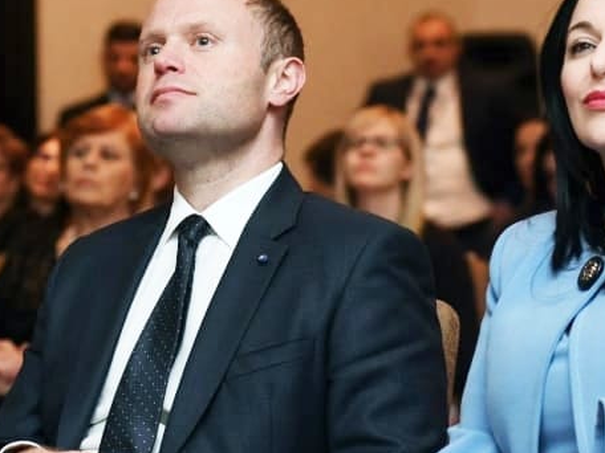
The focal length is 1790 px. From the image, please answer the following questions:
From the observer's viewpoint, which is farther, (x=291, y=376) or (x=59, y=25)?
(x=59, y=25)

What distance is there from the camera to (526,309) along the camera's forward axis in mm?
2282

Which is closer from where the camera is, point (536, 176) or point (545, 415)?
point (545, 415)

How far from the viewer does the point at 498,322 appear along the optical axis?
2.32 metres

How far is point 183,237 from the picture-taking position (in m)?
2.72

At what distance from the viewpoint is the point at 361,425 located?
2.47 metres

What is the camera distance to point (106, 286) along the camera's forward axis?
2793mm

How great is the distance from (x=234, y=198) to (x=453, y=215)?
453cm

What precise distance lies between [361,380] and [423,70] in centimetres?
495

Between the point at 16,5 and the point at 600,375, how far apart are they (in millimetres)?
5654

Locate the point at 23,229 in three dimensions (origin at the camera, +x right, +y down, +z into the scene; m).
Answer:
(-0.79, 0.01, 5.07)

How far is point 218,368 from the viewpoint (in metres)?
2.52

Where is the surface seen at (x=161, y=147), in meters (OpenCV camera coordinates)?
(-0.22, -0.12, 2.77)

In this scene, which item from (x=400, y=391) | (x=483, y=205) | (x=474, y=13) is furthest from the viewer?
(x=474, y=13)

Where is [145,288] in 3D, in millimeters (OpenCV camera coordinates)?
(-242, 95, 2751)

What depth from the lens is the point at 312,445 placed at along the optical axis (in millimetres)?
2533

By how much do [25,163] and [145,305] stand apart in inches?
149

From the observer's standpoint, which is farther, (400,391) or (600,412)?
(400,391)

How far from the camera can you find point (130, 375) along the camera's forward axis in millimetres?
2599

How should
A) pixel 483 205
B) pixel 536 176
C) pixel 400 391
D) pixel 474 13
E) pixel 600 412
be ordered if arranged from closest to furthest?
1. pixel 600 412
2. pixel 400 391
3. pixel 536 176
4. pixel 483 205
5. pixel 474 13

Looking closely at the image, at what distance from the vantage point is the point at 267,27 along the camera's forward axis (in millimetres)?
2822

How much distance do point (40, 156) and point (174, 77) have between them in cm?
326

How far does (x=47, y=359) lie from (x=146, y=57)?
50 centimetres
